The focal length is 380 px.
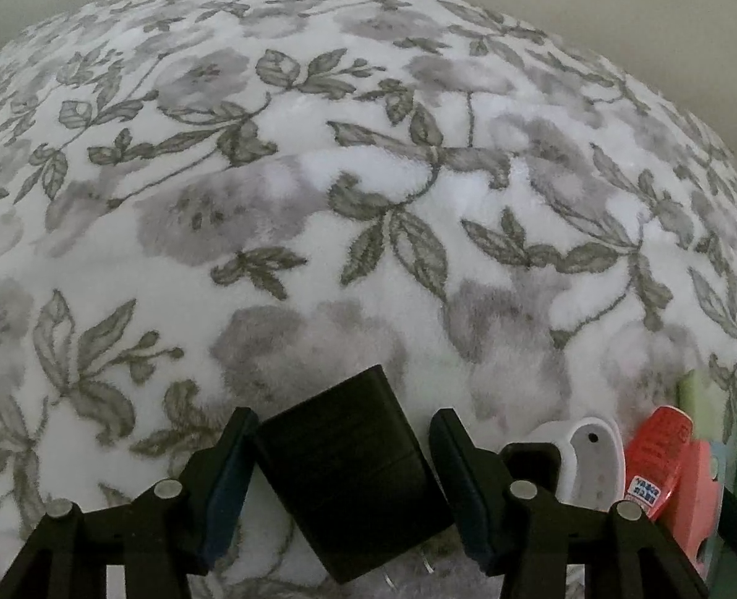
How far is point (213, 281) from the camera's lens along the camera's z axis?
0.440ft

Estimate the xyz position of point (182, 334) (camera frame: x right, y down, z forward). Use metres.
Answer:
(-0.067, 0.012, 0.125)

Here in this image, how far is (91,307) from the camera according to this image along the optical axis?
125 millimetres

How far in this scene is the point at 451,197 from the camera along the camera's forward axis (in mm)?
156

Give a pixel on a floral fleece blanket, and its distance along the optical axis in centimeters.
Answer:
(344,156), 15.2 centimeters

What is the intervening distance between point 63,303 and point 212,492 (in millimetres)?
118

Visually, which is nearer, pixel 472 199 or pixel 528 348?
pixel 528 348

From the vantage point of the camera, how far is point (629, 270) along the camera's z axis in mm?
152

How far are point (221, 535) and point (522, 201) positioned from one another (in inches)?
6.63

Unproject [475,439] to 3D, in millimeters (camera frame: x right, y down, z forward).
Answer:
(37, 47, 119)

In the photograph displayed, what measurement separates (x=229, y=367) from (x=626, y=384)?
15.7cm

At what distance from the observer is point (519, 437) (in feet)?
0.394

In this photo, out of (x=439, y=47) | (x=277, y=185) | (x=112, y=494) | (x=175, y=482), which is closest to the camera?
(x=175, y=482)

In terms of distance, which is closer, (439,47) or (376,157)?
(376,157)

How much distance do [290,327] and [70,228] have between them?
0.410 feet

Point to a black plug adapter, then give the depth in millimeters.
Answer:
(347,471), 89 millimeters

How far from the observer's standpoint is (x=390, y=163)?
0.158 meters

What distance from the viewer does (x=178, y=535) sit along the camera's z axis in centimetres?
5.8

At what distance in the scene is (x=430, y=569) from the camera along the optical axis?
0.331ft
